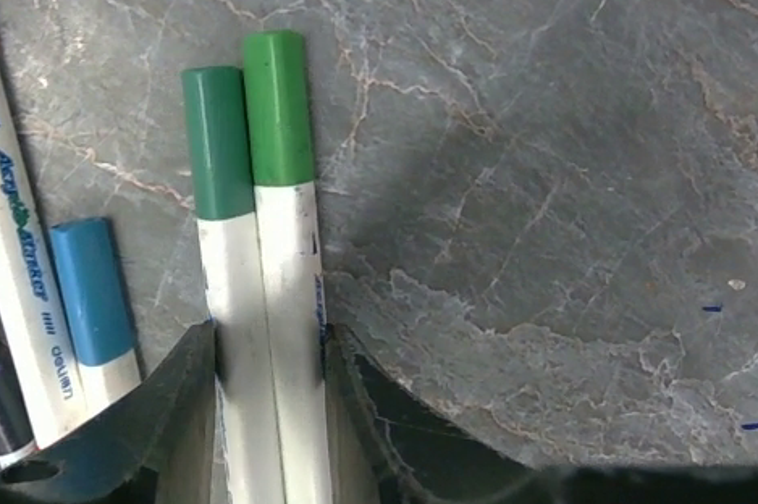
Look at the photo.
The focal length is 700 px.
longest dimension the green cap at (275, 50)
No need to be exact.
-> 3 cm.
length the blue cap at (80, 239) please
No need to be exact.
-> 3 cm.
Distance between the blue cap at (80, 239) and the green cap at (275, 50) please
1. 3 cm
2. 6 cm
-> 2
Find the depth of the thin white pen barrel at (228, 239).
1. 14 cm
2. 29 cm
-> 1
